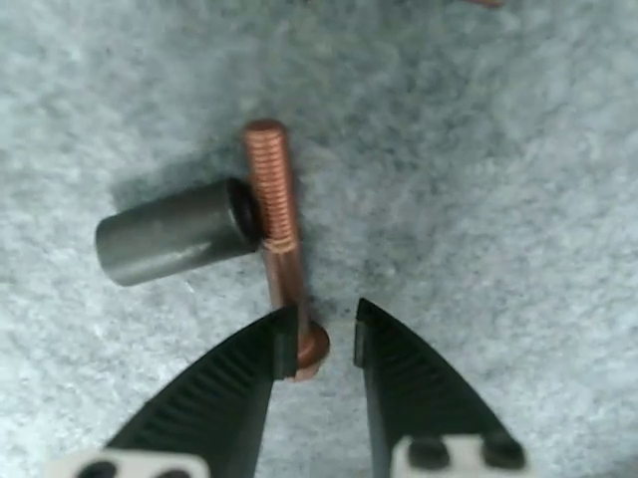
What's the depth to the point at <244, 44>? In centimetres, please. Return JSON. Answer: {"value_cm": 9.0}
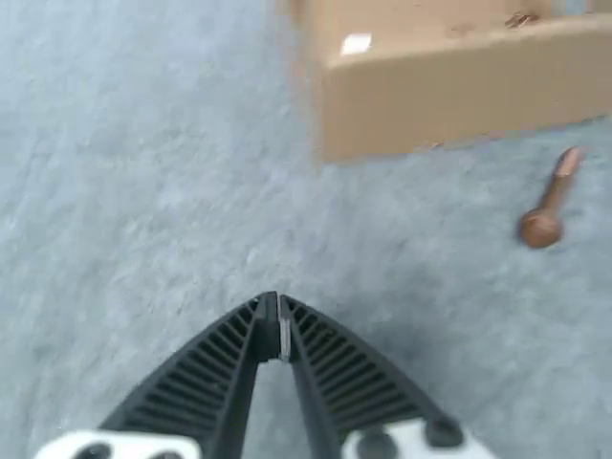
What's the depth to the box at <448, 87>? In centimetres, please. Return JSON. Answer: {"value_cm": 22.0}
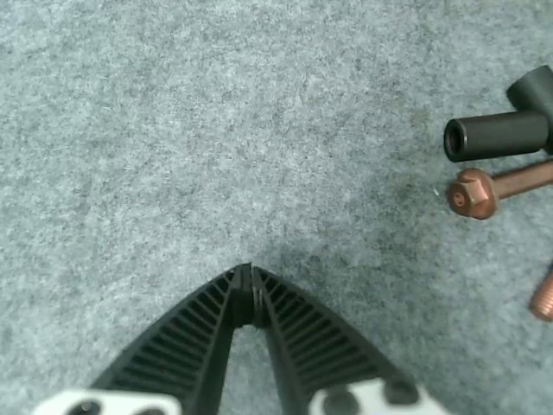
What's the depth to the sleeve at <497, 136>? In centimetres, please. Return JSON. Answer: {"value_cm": 15.5}
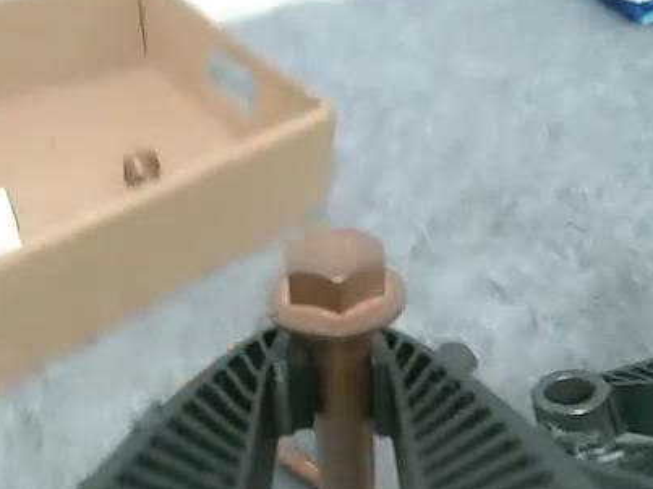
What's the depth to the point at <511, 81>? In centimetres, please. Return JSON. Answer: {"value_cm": 52.4}
